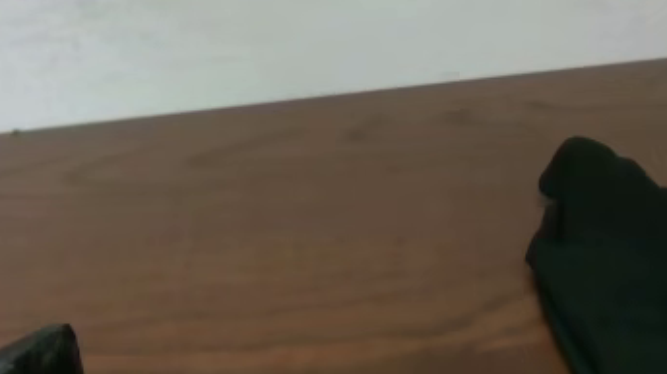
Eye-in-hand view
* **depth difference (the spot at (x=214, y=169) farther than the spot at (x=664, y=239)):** 19 centimetres.
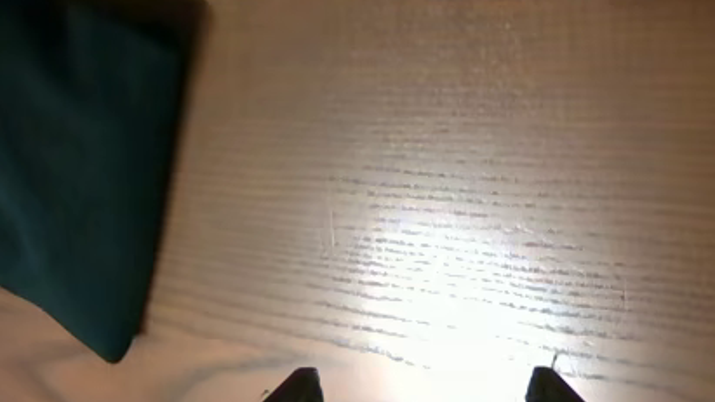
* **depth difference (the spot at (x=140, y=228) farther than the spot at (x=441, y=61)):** 7 centimetres.
